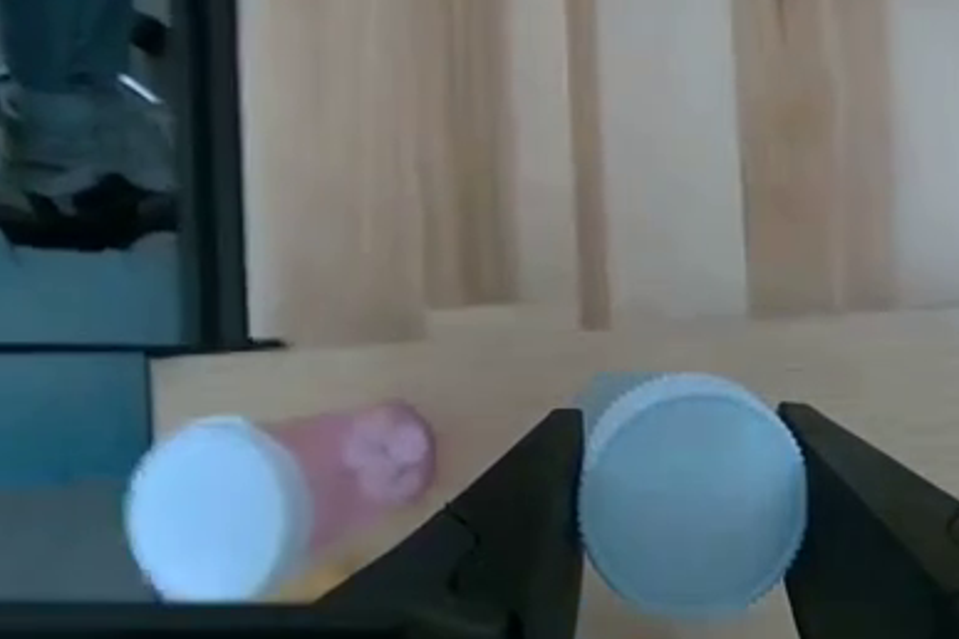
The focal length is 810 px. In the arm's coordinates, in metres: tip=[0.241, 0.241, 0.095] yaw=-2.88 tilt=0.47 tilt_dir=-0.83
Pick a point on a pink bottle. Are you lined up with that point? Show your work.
Pink bottle: pixel (249, 496)
Where the gripper would land: (676, 446)
Offset right in the image ~ -0.059 m
Offset up in the image ~ -0.008 m
Image right, in the arm's axes = (cos(yaw), sin(yaw)) = (cos(-2.88), sin(-2.88)) = (-0.966, -0.259)
Image up, in the arm's axes = (-sin(yaw), cos(yaw)) = (0.259, -0.966)
Move = offset right * image right + offset up * image up = -0.059 * (-0.966, -0.259) + (-0.008) * (0.259, -0.966) = (0.055, 0.023) m
New position = tip + move = (0.241, 0.241) + (0.055, 0.023) = (0.296, 0.264) m
Distance to move = sqrt(0.055**2 + 0.023**2) = 0.060 m
Lined up (within 0.02 m)? 0.060 >= 0.02, so no
